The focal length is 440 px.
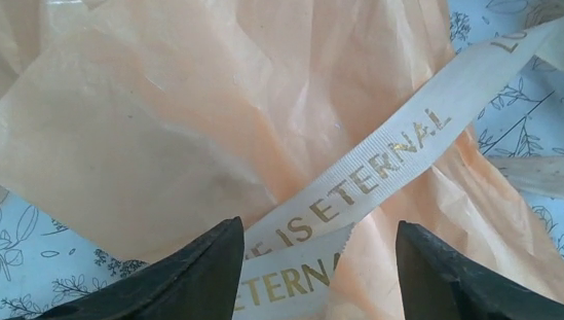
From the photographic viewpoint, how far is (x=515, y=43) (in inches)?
7.16

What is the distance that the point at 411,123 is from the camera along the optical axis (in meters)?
0.164

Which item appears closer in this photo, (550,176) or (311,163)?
(311,163)

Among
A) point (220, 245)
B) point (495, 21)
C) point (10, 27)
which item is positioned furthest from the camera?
point (495, 21)

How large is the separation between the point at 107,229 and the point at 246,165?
0.057 meters

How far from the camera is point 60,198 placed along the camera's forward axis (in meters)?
0.170

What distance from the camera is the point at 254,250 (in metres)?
0.171

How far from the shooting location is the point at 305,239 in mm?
167

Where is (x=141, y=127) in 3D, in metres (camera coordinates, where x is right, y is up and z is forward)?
(-0.052, 0.012, 0.171)

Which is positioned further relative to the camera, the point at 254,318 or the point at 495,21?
the point at 495,21

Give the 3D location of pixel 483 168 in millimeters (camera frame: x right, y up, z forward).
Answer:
(93, -4, 195)

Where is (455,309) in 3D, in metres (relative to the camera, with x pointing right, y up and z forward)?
(0.033, -0.028, 0.080)

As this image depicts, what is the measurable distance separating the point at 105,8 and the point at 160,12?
0.067 ft

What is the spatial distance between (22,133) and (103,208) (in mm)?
38

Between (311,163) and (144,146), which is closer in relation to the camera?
(144,146)

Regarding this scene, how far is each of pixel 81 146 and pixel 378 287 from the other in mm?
130

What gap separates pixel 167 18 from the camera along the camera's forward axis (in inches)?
7.32

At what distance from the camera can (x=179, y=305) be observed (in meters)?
0.089

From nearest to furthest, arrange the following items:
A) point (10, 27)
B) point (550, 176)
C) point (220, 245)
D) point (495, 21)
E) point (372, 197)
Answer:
point (220, 245) → point (372, 197) → point (10, 27) → point (550, 176) → point (495, 21)

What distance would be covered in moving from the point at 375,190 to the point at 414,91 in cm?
4.2

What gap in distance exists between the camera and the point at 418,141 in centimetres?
16.3

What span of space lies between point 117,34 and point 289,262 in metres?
0.109

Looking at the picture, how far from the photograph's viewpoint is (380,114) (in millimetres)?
178
